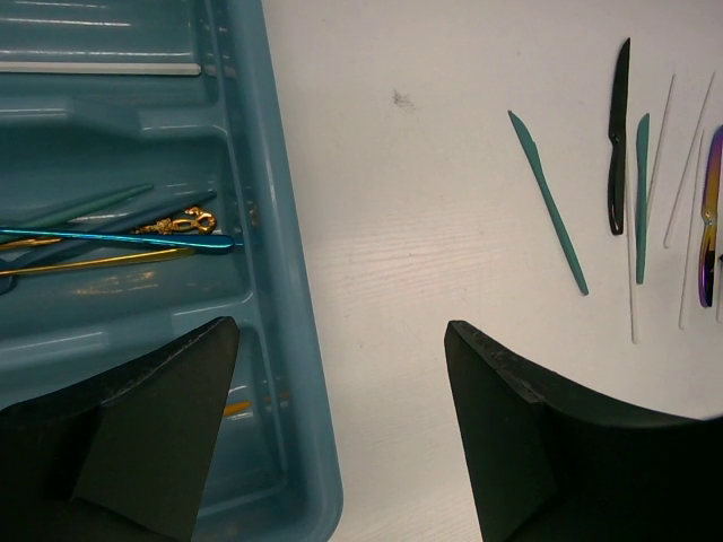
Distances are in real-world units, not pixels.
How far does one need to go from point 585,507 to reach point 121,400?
0.257 feet

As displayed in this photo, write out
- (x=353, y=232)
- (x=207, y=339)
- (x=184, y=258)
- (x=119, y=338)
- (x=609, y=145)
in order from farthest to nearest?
(x=609, y=145), (x=353, y=232), (x=184, y=258), (x=119, y=338), (x=207, y=339)

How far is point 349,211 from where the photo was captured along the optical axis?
351 millimetres

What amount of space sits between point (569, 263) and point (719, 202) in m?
0.233

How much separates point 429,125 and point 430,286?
0.455 ft

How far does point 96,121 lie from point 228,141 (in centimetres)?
7.0

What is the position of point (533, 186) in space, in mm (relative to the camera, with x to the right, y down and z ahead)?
(166, -85, 412)

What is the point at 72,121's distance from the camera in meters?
0.227

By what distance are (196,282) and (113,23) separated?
0.588 feet

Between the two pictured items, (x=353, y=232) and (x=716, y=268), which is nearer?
(x=353, y=232)

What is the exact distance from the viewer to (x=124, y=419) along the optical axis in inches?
3.13

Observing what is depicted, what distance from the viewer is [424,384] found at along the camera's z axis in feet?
1.185

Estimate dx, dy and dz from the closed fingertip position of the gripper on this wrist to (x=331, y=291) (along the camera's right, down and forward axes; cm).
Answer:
(-1.4, -0.6, 19.2)

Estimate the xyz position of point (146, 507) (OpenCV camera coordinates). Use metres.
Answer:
(-0.042, 0.046, 0.088)

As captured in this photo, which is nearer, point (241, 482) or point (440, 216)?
point (241, 482)

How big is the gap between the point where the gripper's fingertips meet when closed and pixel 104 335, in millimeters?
144

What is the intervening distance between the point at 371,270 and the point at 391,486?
0.171 meters

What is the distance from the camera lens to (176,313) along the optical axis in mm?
255

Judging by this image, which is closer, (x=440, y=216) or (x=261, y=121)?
(x=261, y=121)

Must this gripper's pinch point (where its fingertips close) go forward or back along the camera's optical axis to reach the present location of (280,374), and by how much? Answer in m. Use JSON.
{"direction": "forward", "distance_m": 0.102}

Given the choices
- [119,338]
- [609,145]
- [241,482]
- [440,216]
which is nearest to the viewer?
[119,338]

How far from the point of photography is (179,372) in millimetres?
103

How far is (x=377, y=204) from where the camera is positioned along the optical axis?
35.9 cm

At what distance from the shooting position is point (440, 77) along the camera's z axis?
0.387 meters

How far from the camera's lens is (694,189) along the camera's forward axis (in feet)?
1.585

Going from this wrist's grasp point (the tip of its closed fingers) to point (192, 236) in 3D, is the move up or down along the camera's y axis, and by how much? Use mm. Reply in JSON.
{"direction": "up", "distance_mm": 45}

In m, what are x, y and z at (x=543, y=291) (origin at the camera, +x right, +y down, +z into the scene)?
(0.173, 0.013, 0.407)
